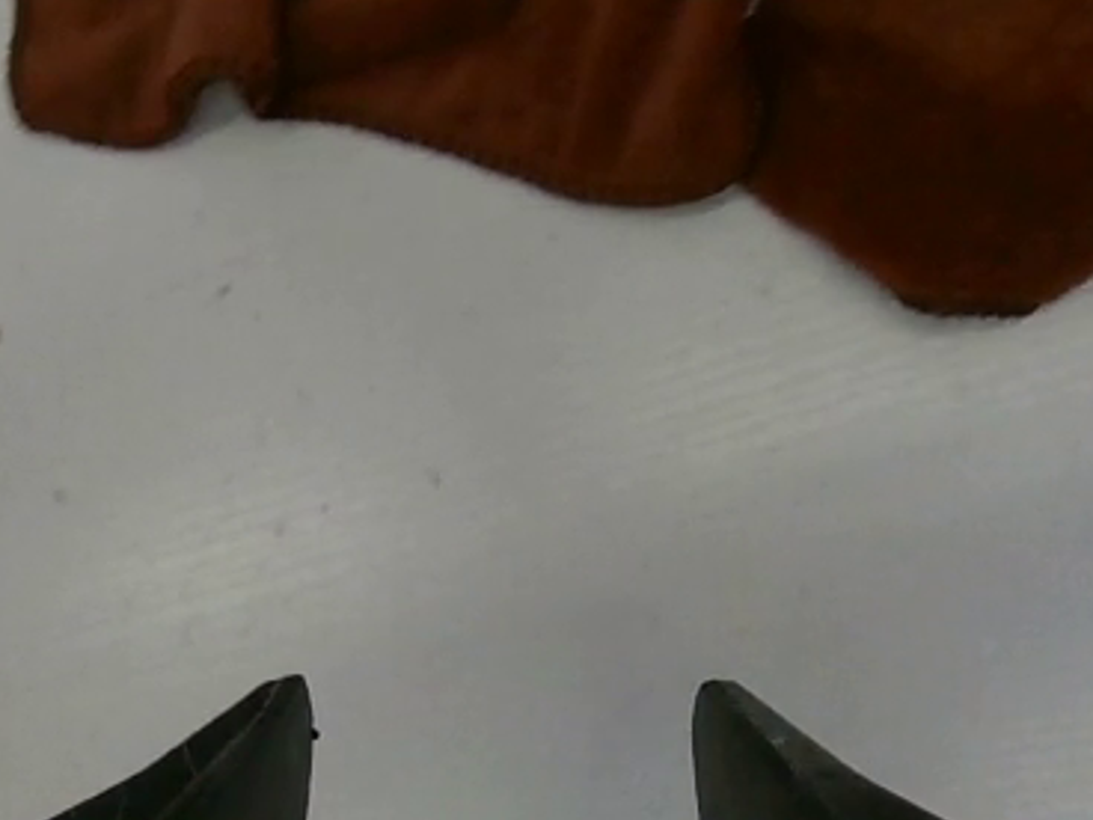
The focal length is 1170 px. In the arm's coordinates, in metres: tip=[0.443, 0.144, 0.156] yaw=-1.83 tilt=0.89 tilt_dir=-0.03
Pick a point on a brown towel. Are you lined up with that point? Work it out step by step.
Brown towel: at (1011, 43)
Where the gripper would land if lowered straight down: (661, 631)
Offset right in the image ≈ 0.076 m
Offset up in the image ≈ 0.125 m
Image right, in the arm's axes = (cos(yaw), sin(yaw)) = (cos(-1.83), sin(-1.83)) = (-0.256, -0.967)
Image up, in the arm's axes = (-sin(yaw), cos(yaw)) = (0.967, -0.256)
Move = offset right · image right + offset up · image up = 0.076 · (-0.256, -0.967) + 0.125 · (0.967, -0.256) = (0.101, -0.105) m
New position = tip + move = (0.443, 0.144) + (0.101, -0.105) = (0.544, 0.039) m
Distance to move = √(0.101² + (-0.105)²) = 0.146 m
Lined up (within 0.02 m)? 0.146 ≥ 0.02, so no
